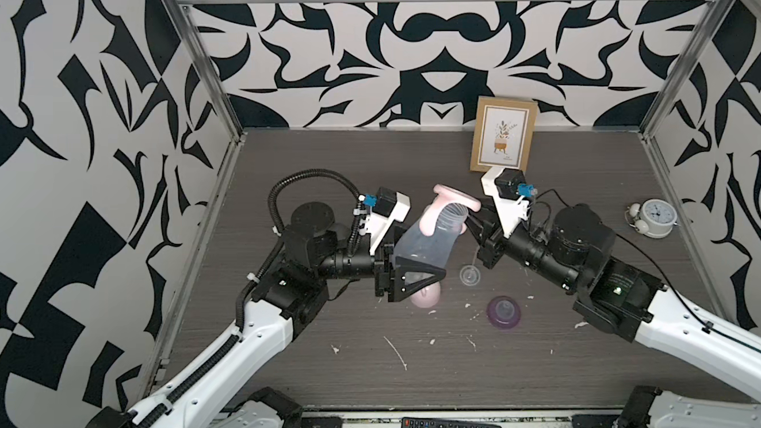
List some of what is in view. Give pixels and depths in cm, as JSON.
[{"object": "purple bottle collar ring", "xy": [503, 310], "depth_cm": 87.6}, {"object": "white alarm clock", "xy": [656, 217], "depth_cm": 100.1}]
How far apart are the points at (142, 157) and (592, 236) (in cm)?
85.4
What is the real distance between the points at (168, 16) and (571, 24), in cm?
91.1
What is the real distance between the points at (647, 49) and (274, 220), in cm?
98.2
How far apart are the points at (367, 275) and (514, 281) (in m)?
0.42
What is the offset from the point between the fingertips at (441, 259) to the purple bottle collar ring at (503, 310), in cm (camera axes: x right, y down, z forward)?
13.3, 14.4, 21.7
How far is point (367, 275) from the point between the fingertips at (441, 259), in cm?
11.4
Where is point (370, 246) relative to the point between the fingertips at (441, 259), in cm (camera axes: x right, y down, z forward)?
-10.2, -2.7, -4.3
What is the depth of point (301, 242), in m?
0.55
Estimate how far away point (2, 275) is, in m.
0.58
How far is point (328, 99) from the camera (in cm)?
119.2
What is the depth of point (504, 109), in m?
1.06
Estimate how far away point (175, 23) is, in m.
0.98
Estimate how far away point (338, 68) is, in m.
1.12
